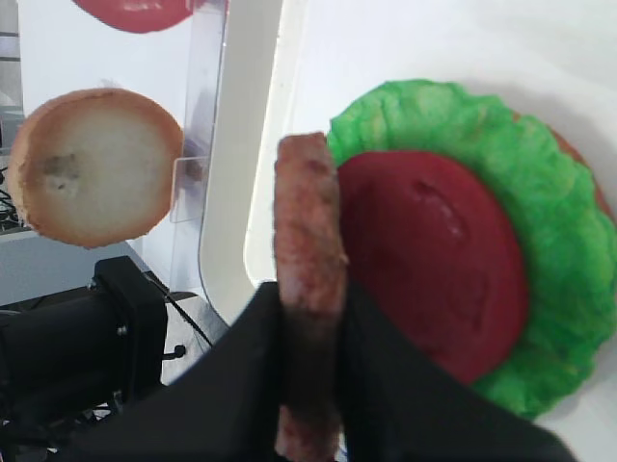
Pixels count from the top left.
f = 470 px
distance from the spot at (93, 234) to the spot at (278, 80) (cm): 14.2
d(the spot at (121, 406), the spot at (429, 421)) (cm): 45.2
viewer distance to the spot at (249, 150) (cm): 25.1
d(the spot at (249, 150), the spot at (241, 96)) (cm): 3.0
the spot at (77, 117) distance from lens (cm): 24.6
the spot at (429, 421) camera depth (cm): 6.0
the spot at (121, 406) z distance from camera (cm): 44.2
